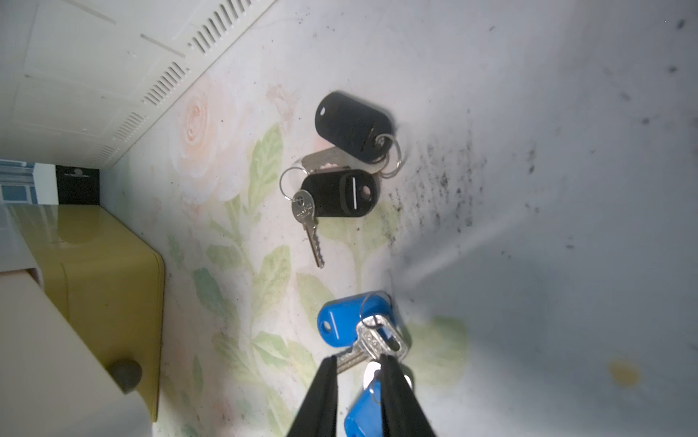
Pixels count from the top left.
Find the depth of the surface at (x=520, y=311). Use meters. 0.092 meters
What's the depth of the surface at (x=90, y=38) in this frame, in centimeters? 14.9 centimeters
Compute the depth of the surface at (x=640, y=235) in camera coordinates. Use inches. 2.9 inches
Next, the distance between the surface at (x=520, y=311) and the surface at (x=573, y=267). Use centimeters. 2.3 centimeters
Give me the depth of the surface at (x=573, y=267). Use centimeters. 8.3 centimeters
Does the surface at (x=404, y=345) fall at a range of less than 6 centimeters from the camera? No
